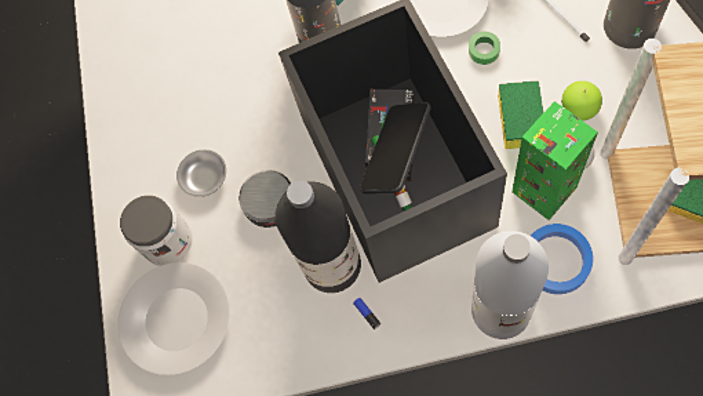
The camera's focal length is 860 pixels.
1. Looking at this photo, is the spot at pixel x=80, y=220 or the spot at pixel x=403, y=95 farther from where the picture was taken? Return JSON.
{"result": "spot at pixel x=80, y=220"}
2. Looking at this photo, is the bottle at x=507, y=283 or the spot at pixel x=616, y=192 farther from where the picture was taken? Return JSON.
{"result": "spot at pixel x=616, y=192"}
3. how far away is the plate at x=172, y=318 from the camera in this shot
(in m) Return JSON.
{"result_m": 1.31}
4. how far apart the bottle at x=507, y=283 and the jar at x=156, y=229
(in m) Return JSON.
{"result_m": 0.52}
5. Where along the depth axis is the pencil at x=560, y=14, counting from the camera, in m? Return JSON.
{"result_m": 1.41}
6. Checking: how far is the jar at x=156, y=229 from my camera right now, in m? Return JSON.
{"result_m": 1.24}
